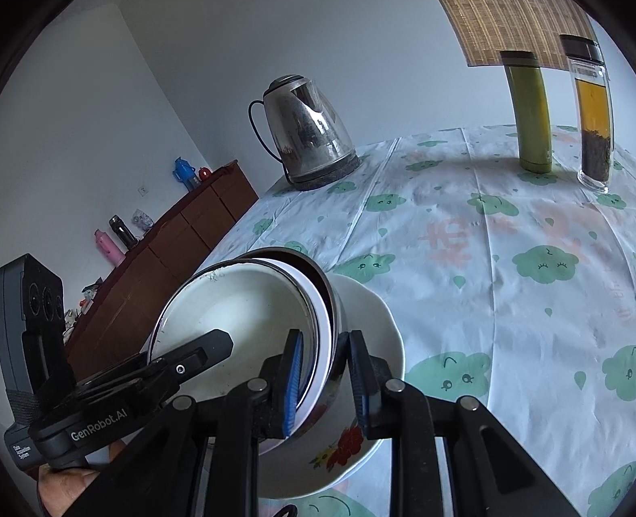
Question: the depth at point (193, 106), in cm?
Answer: approx. 193.1 centimeters

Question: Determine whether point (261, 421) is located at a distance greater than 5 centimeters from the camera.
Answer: yes

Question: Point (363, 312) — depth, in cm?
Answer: approx. 16.6 centimeters

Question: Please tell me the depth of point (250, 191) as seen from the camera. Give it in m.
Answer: approx. 2.445 meters

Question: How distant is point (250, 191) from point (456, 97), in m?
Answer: approx. 2.062 meters

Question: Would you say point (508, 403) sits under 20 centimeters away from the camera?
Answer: yes

